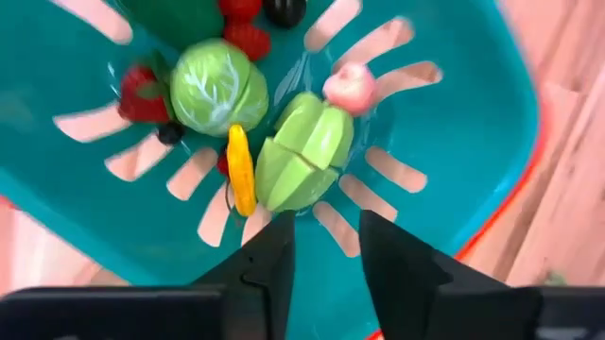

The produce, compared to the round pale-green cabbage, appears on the right side in the image.
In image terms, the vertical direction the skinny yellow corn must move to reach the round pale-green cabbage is up.
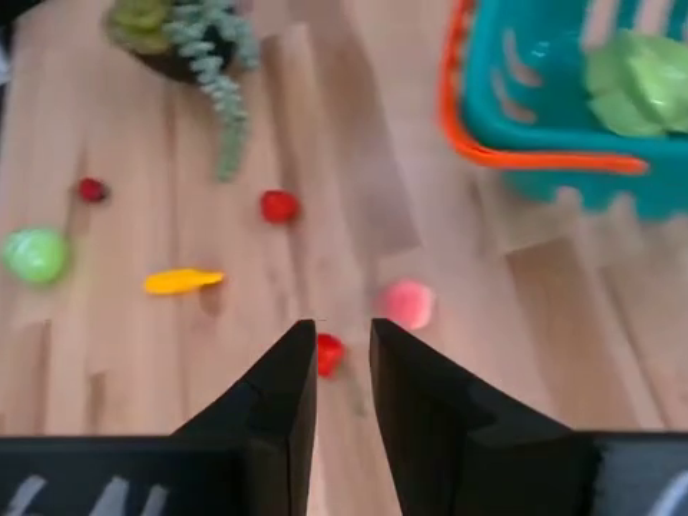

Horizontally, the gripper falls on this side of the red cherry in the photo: right
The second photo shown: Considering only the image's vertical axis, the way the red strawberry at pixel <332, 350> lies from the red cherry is down.
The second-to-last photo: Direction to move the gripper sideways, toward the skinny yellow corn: left.
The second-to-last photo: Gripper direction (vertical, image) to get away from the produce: down.
